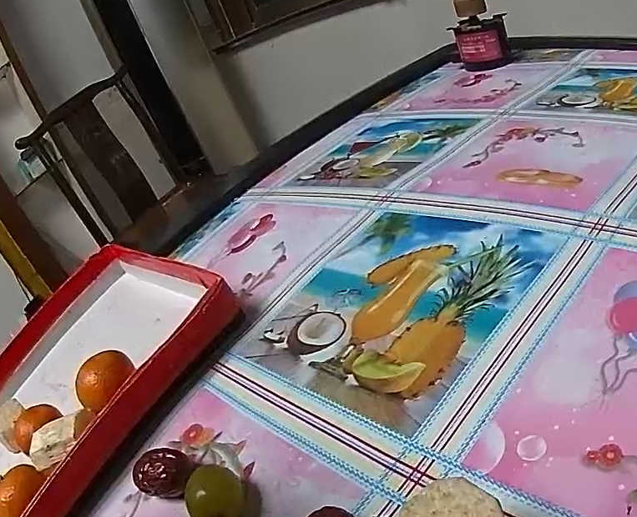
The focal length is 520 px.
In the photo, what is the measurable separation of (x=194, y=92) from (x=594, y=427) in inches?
80.33

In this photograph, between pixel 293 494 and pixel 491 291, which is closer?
pixel 293 494

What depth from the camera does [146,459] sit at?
20.5 centimetres

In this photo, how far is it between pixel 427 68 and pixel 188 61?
1541mm

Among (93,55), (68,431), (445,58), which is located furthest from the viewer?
(93,55)

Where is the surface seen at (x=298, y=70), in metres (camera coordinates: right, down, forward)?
(-0.110, -0.723, 1.883)

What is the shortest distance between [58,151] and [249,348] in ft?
5.66

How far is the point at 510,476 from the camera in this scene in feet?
0.47

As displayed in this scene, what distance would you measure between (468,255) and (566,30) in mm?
1203

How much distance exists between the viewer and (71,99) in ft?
5.12

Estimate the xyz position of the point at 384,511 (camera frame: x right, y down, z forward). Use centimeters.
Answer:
(2.0, 8.2, 15.3)

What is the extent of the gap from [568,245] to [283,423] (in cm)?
15.4

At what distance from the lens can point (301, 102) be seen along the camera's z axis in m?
1.98

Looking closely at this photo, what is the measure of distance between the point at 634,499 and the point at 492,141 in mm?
292

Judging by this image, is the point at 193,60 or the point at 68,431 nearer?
the point at 68,431

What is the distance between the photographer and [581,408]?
0.492 ft

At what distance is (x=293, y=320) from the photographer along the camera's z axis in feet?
0.89

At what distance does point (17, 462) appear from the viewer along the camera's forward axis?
28.6 cm

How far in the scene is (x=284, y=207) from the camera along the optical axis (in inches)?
15.97

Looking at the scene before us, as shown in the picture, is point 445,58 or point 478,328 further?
point 445,58

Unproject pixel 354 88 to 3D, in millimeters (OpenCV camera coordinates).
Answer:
(95, -607, 1763)

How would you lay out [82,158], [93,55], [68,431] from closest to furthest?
1. [68,431]
2. [82,158]
3. [93,55]

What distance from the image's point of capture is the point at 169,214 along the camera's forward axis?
1.65m
